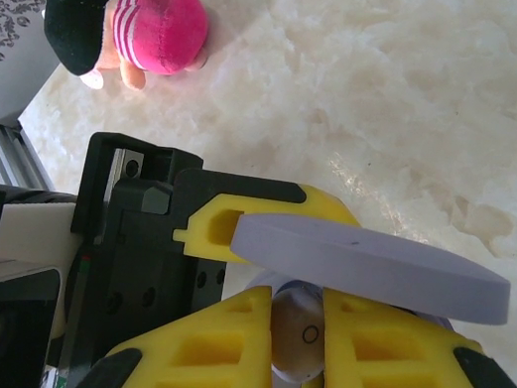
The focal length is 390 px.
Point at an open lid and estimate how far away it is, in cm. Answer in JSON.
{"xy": [372, 264], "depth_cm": 6.7}
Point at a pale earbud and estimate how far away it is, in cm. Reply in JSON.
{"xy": [302, 340], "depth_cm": 8.7}
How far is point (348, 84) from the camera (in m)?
0.329
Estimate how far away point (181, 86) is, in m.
0.413
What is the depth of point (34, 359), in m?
0.086
